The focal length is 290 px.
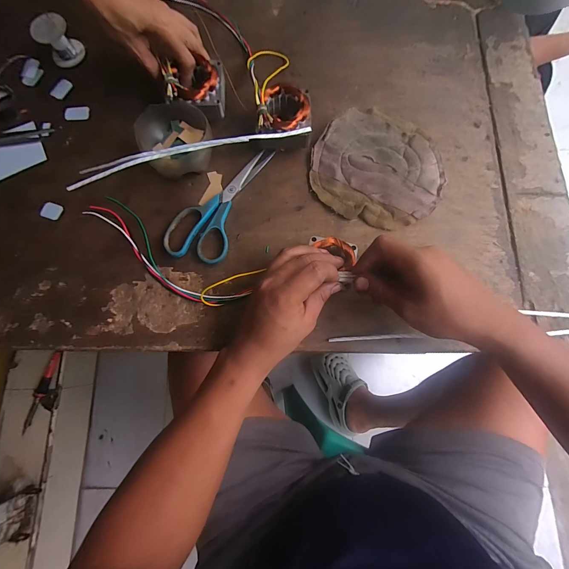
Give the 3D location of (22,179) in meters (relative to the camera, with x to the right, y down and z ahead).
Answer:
(-0.362, -0.145, 0.401)

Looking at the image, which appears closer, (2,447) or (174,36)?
(174,36)

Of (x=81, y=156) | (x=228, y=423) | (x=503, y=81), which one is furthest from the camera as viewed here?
(x=503, y=81)

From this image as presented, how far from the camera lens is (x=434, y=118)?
44.0cm

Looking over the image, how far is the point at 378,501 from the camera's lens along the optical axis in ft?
1.157

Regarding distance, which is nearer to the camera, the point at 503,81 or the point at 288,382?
the point at 503,81

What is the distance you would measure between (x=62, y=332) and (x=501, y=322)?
475 mm

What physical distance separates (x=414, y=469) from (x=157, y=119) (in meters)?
0.630

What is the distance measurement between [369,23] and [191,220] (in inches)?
17.32

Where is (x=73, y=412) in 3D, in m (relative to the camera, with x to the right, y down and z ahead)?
(-0.627, 0.382, 0.859)

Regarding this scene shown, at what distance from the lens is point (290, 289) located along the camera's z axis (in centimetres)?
27.8

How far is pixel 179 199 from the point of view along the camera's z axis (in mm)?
406

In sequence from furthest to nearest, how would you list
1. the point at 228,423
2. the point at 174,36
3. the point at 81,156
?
1. the point at 81,156
2. the point at 174,36
3. the point at 228,423

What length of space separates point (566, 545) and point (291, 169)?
136.3 centimetres

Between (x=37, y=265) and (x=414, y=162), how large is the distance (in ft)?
1.732

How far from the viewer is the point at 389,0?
50.4 centimetres

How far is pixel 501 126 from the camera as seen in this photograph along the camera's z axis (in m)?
0.443

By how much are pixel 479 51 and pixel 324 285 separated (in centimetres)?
48.6

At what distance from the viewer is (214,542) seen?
0.395m

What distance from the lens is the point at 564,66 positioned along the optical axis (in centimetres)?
129.9

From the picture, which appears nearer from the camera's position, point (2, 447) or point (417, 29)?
point (417, 29)

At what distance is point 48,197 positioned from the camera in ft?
1.298

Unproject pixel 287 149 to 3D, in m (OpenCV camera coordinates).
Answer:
(0.004, -0.192, 0.419)
